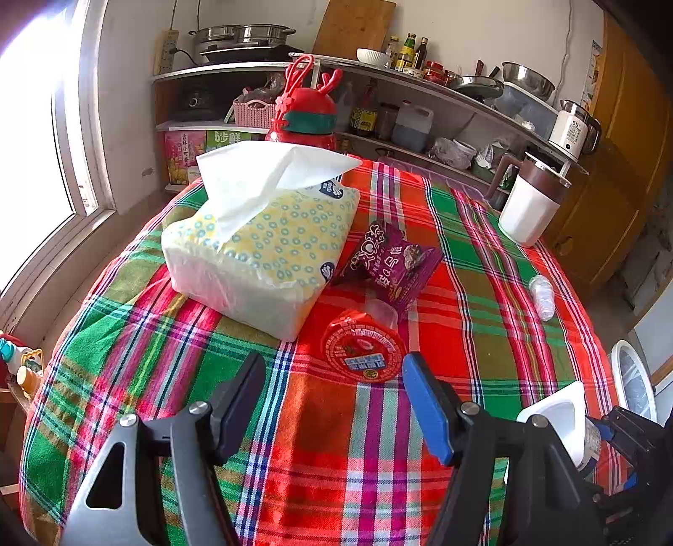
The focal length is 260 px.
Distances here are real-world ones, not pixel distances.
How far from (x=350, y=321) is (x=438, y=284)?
0.126 metres

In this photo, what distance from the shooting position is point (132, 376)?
4.51 inches

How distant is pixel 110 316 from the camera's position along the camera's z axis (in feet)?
0.438

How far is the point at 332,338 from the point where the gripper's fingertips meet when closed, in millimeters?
10

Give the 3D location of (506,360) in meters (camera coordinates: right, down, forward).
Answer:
(0.143, 0.059, 0.173)

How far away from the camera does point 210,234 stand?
5.01 inches

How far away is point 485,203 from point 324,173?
34.6 cm

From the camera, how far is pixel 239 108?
72.3 centimetres

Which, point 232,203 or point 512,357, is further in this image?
point 512,357

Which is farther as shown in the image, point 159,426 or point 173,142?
point 173,142

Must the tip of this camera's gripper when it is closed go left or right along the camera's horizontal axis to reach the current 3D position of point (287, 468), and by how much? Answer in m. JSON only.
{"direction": "left", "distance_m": 0.022}

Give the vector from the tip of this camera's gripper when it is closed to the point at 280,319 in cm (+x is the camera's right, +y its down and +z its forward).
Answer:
(-2.9, -1.8, 1.2)

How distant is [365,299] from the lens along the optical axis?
192mm

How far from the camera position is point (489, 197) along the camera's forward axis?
36.4 cm

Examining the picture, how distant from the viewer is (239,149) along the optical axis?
15.0cm

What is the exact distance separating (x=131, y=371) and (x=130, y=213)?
46.75 inches

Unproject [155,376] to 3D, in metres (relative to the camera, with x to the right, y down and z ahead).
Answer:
(-0.103, 0.051, 0.120)

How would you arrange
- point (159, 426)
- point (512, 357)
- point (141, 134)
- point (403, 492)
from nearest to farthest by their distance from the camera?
point (159, 426), point (403, 492), point (512, 357), point (141, 134)

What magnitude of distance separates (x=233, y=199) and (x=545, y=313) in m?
0.296

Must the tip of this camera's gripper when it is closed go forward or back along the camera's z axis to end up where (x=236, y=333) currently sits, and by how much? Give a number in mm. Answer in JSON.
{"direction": "forward", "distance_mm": 22}

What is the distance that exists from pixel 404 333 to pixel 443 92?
87.5 cm

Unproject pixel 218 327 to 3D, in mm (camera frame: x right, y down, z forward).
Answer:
(-72, 24, 152)

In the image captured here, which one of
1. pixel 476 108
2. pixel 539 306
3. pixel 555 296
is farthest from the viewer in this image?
pixel 476 108

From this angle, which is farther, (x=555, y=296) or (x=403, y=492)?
(x=555, y=296)

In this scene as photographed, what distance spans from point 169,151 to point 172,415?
4.213 feet

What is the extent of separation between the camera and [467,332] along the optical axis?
18.7cm

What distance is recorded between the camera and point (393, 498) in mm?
101
